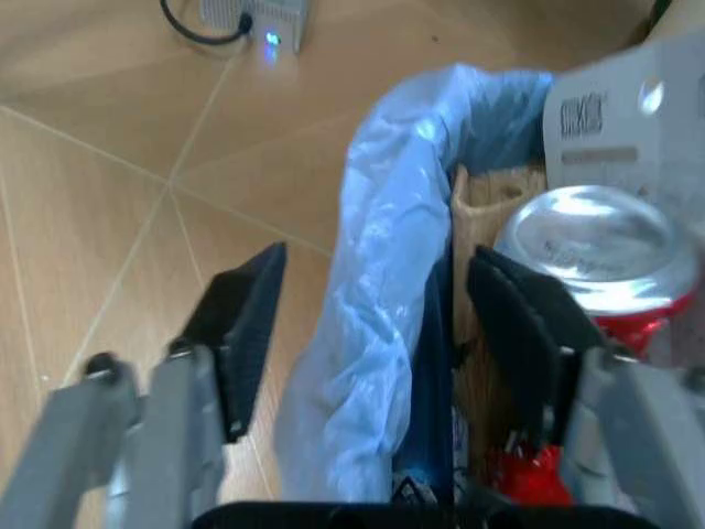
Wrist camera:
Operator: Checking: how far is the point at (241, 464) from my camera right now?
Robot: Roughly 0.321 m from the viewpoint.
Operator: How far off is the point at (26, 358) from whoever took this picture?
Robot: Looks like 0.310 m.
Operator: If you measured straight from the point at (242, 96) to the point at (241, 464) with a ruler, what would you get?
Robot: Straight line: 0.331 m.
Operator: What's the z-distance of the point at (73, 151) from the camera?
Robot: Somewhere near 0.385 m.
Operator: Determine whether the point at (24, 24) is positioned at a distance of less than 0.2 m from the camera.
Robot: no
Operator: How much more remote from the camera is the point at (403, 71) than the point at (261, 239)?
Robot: 0.140 m behind.
